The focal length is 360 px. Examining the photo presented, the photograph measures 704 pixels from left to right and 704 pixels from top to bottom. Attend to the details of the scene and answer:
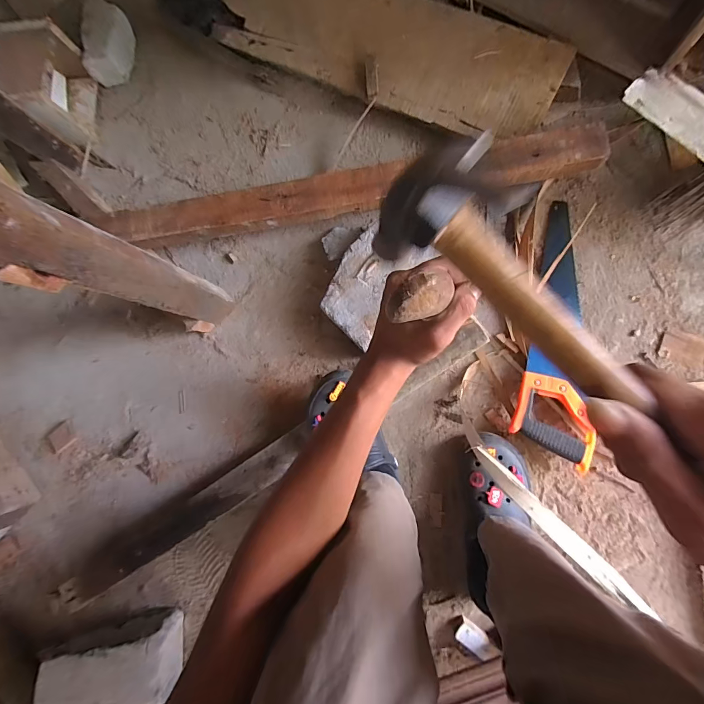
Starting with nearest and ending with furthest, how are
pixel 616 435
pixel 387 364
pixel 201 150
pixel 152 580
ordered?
pixel 616 435 < pixel 387 364 < pixel 152 580 < pixel 201 150

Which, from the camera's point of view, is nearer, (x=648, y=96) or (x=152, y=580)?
(x=648, y=96)

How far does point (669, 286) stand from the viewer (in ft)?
1.947

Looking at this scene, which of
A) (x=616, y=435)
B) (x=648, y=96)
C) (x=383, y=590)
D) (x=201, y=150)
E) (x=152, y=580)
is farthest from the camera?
(x=201, y=150)

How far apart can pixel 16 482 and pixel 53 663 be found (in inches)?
11.70

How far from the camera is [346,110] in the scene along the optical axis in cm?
67.8

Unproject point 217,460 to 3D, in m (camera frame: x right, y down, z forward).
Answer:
(-0.238, 0.191, 0.657)

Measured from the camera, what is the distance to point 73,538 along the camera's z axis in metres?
0.686

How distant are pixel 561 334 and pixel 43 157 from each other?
931 mm

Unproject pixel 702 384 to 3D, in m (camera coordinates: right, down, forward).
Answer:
(0.561, 0.051, 0.577)

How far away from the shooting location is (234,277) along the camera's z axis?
68.6 cm

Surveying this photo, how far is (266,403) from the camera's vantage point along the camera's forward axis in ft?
2.163

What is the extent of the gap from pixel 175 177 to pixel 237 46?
0.282 meters

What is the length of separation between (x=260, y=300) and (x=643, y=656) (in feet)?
2.073

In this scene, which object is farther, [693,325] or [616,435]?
[693,325]

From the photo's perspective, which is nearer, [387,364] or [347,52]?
[387,364]

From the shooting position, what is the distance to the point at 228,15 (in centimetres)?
69.6

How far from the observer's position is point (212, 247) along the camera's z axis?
691 millimetres

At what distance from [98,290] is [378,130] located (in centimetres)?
54.8

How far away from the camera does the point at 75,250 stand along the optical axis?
0.359 metres

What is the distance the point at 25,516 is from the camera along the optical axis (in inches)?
27.29

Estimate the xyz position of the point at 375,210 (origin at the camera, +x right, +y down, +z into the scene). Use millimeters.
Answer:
(38, -232, 583)

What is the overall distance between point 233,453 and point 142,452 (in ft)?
0.556
